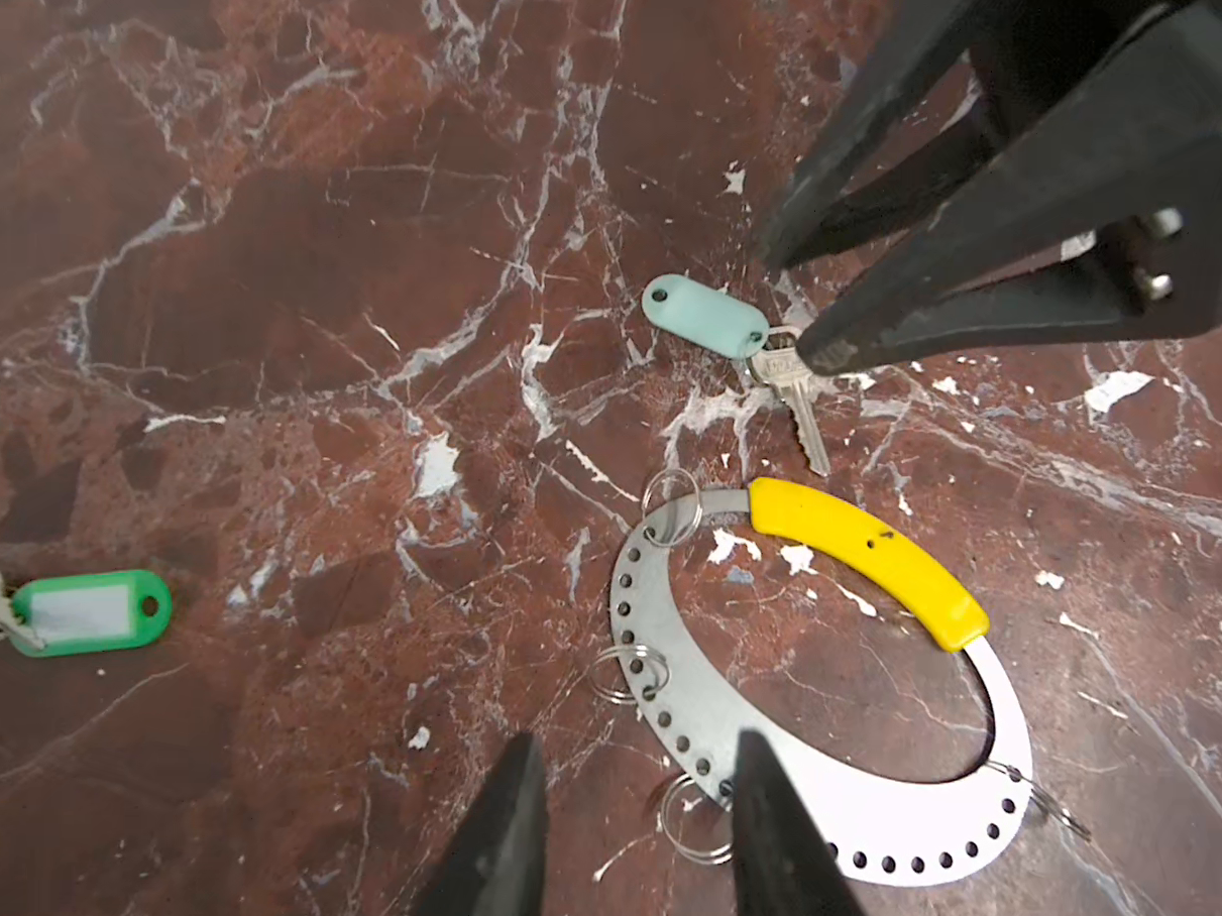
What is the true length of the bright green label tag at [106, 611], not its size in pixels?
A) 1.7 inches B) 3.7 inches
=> A) 1.7 inches
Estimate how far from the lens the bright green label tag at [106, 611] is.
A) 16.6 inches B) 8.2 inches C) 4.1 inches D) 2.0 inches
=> B) 8.2 inches
